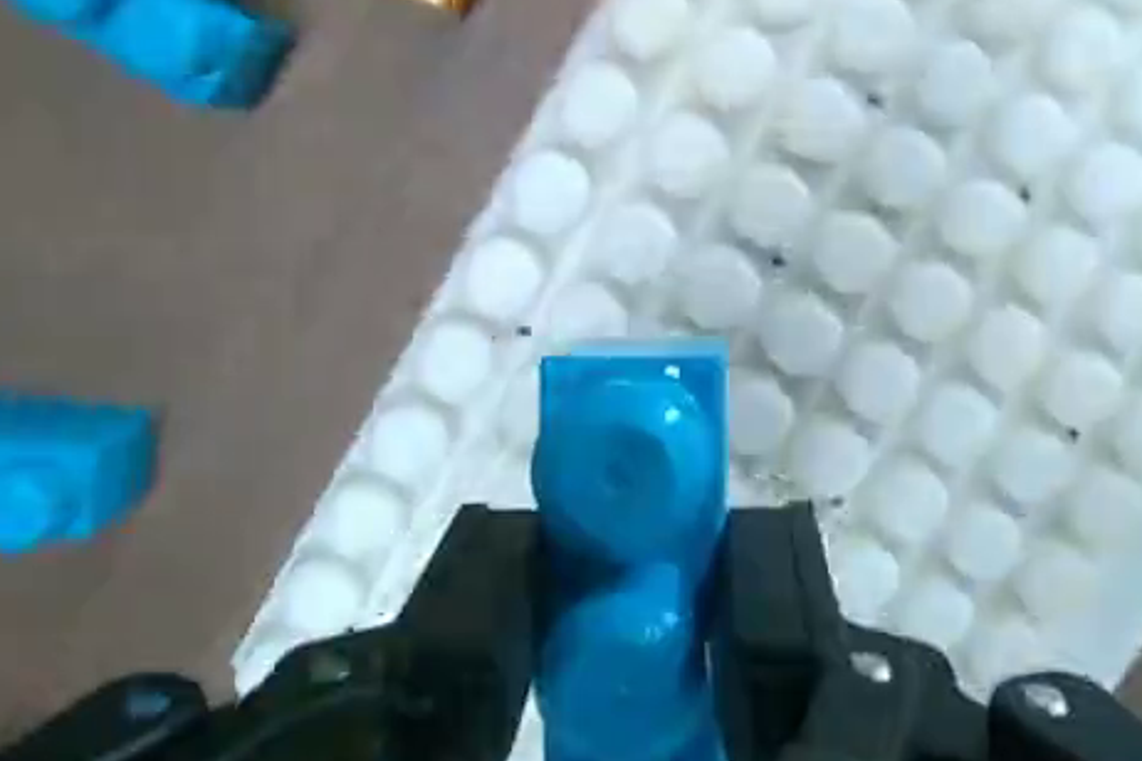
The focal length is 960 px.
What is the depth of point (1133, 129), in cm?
31.2
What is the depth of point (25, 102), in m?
0.32
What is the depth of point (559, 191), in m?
0.30
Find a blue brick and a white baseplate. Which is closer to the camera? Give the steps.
Blue brick: at (631, 445), depth ≈ 12.9 cm
White baseplate: at (1039, 223), depth ≈ 31.7 cm
Depths: 12.9 < 31.7
Closer: blue brick
